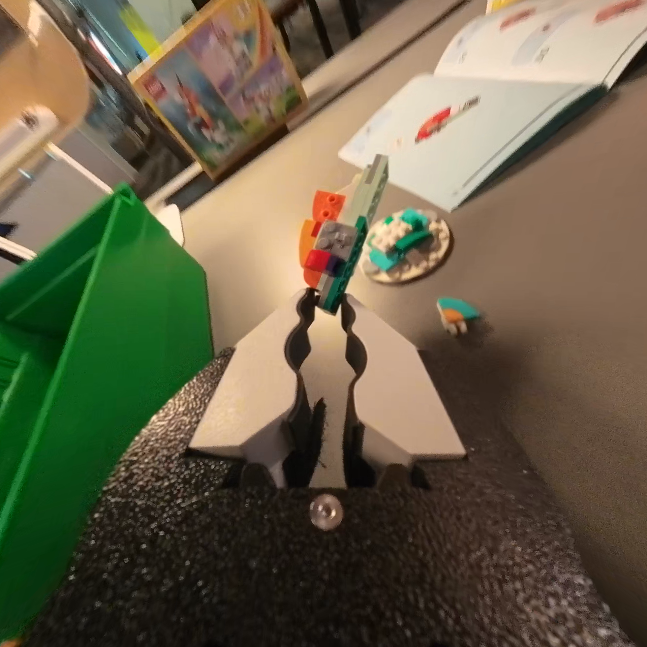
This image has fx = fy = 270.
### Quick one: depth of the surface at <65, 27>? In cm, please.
44 cm.

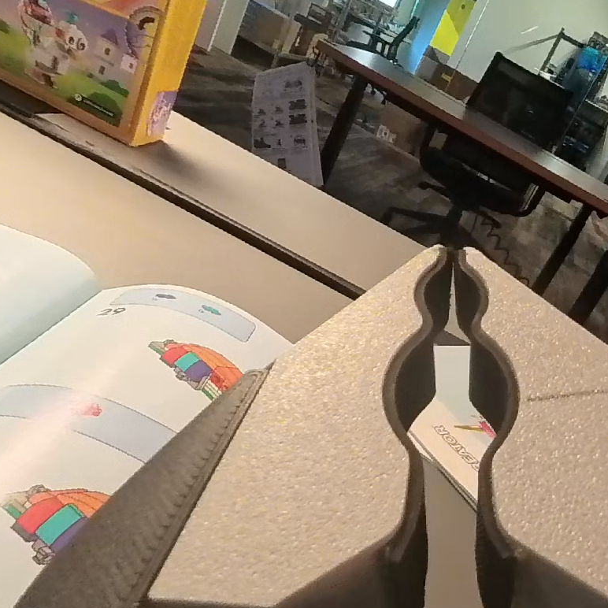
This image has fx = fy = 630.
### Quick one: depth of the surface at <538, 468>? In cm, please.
7 cm.

